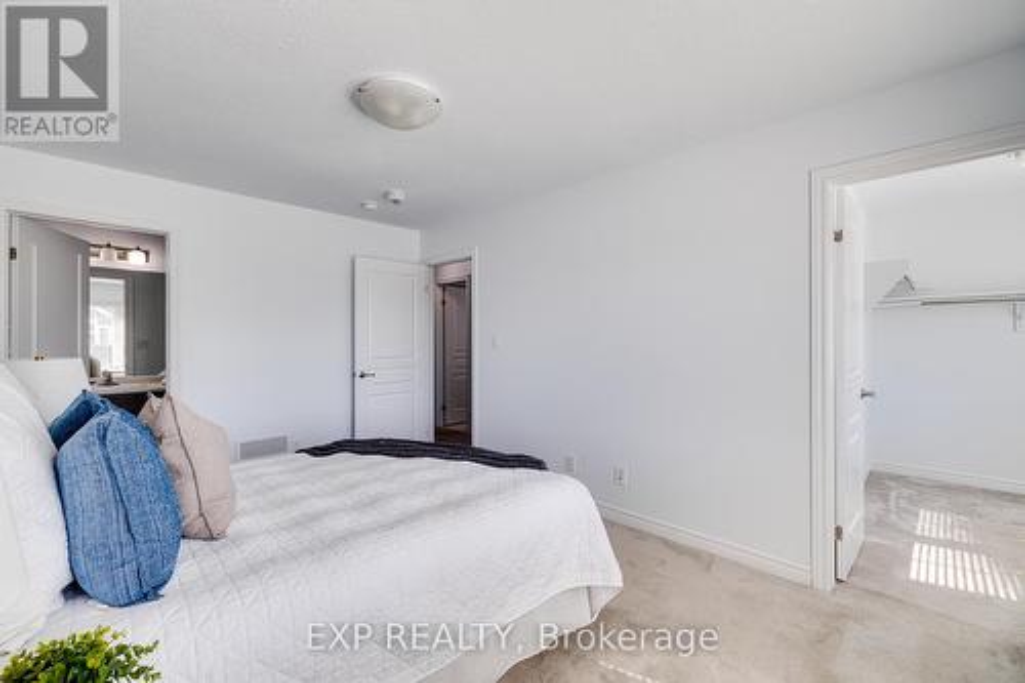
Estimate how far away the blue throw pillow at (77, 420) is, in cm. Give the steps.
Endpoints: (53, 445), (111, 401)
True size ≈ 21.2 cm
Size in the image = √((111 − 53)² + (445 − 401)²) = 73 px
Focal length ≈ 460 px
Distance from the camera = focal length × true size / size in the image = 460 × 21.2 / 73 = 133.6 cm
